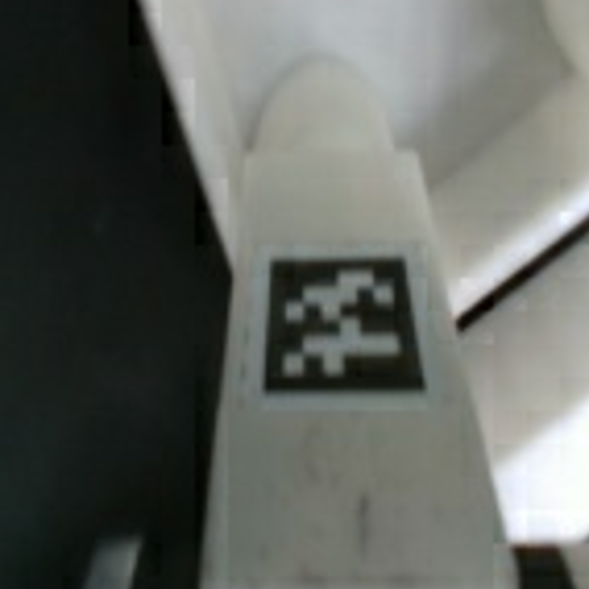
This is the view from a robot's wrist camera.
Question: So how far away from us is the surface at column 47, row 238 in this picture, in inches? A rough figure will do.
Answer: 6 in

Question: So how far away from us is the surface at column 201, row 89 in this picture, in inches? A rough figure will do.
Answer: 5 in

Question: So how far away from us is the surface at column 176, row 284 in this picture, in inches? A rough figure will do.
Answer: 6 in

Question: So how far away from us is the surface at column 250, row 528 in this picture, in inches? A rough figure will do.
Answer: 3 in

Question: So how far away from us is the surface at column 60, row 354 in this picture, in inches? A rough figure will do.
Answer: 6 in

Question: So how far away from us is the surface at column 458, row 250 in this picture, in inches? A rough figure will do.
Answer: 5 in

